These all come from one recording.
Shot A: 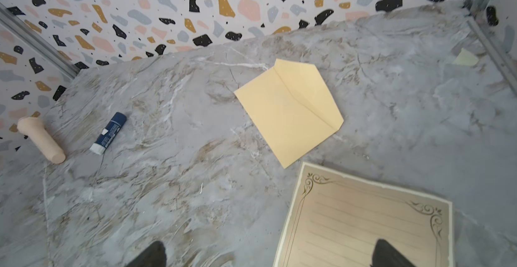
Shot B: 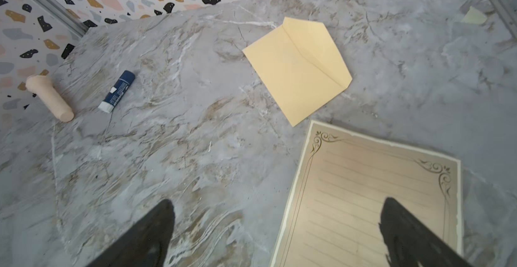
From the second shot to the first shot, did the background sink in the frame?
Yes

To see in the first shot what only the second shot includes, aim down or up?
Down

